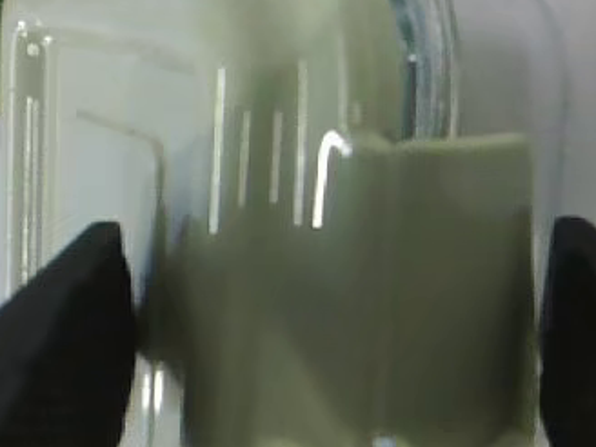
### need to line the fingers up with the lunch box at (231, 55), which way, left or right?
left

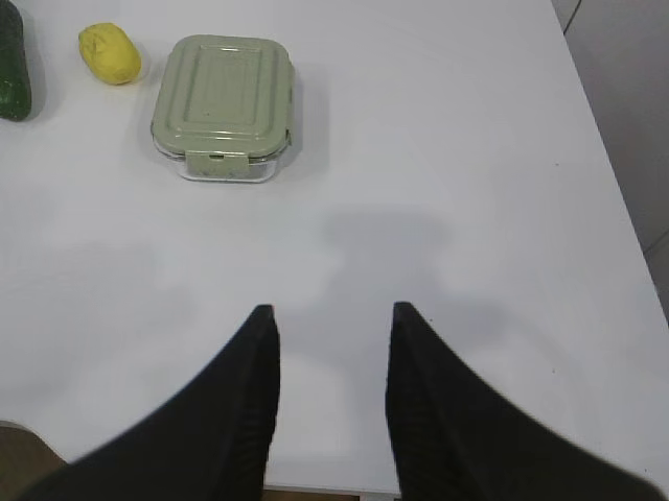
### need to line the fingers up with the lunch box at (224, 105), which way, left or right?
left

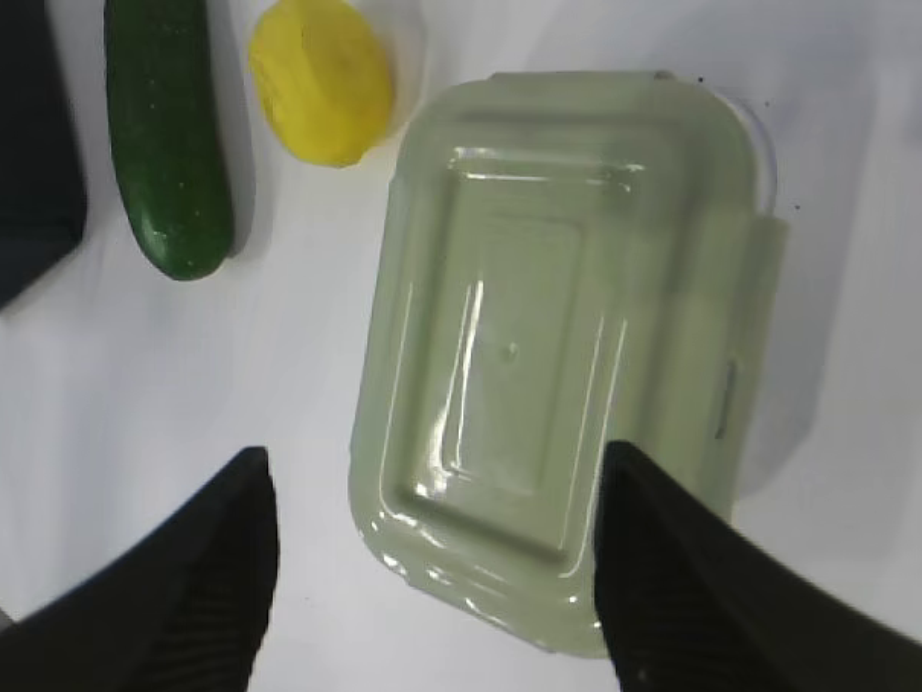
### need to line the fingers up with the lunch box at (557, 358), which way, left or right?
right

